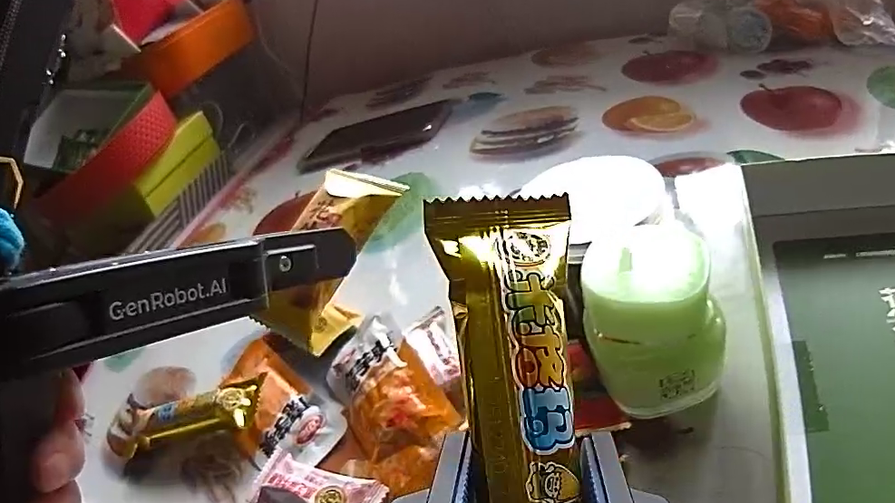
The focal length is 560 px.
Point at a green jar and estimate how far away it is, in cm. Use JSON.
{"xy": [652, 314], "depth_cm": 18.8}
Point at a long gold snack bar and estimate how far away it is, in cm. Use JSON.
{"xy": [501, 249], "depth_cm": 12.0}
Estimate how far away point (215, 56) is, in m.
0.621
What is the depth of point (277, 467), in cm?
24.5
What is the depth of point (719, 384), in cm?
22.7
